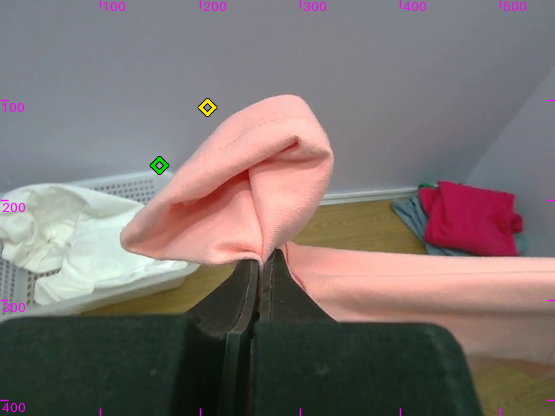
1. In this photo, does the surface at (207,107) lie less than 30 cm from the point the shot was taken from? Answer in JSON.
{"result": false}
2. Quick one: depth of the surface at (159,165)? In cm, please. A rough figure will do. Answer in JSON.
{"result_cm": 70}
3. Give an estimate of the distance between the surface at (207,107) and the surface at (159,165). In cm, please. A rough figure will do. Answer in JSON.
{"result_cm": 17}
